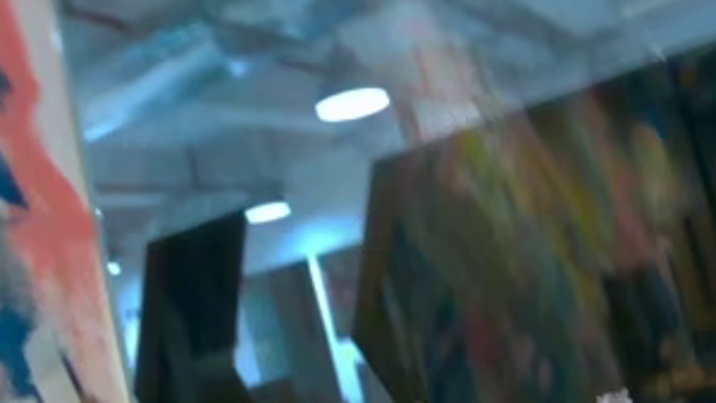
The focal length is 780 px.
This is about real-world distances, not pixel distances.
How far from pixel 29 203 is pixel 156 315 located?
0.239 meters

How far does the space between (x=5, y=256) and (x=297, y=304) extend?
39.1 centimetres

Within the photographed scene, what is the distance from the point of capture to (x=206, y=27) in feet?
3.789

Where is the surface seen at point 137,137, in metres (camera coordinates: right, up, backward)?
(-0.324, 0.098, -1.241)

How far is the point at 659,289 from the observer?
0.836m

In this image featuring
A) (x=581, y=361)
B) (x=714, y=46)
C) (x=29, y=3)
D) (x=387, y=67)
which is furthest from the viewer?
(x=29, y=3)

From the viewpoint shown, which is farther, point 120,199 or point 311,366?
point 120,199

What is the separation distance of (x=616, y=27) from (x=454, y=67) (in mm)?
211

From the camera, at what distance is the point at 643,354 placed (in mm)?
841

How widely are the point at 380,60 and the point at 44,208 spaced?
53.3 centimetres

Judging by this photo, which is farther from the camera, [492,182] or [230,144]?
[230,144]

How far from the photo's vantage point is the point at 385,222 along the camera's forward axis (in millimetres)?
1034

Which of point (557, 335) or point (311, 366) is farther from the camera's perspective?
point (311, 366)

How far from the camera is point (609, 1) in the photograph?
0.869 meters

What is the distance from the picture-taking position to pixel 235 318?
3.827 ft

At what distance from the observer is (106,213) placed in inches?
50.57

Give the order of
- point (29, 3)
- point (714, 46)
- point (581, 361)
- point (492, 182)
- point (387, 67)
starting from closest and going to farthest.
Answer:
point (714, 46) → point (581, 361) → point (492, 182) → point (387, 67) → point (29, 3)

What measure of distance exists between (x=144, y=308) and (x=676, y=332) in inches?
31.49

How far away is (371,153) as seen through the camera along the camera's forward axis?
3.425 ft

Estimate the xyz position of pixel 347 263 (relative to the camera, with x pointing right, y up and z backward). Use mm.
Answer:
(-10, -83, -1065)

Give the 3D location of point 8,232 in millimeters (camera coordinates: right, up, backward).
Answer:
(-462, -41, -1142)

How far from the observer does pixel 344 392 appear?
1061 millimetres

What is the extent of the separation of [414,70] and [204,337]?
1.669 feet
